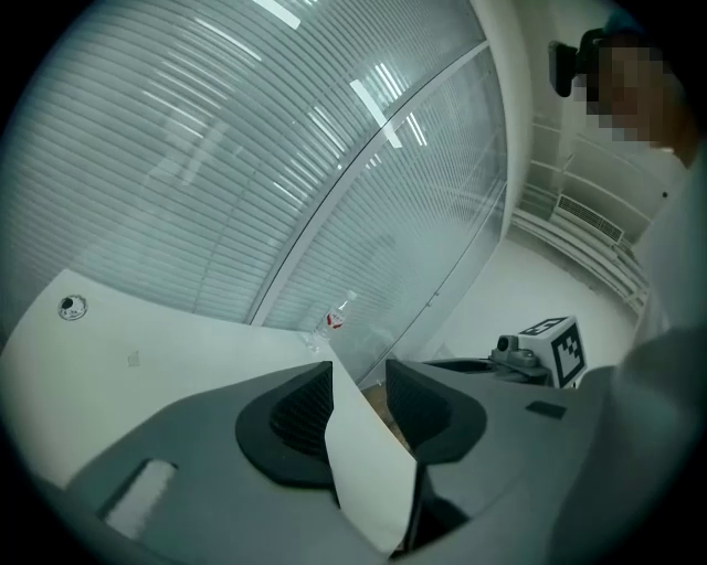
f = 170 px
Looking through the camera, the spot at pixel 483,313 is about 1.78 m away.
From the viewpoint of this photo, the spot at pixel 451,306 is 1.78 m away.
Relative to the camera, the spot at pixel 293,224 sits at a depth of 0.40 m.
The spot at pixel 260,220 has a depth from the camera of 0.34 m.
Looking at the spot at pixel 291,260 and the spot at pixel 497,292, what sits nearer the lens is the spot at pixel 291,260.
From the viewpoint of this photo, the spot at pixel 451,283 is 1.33 m away.
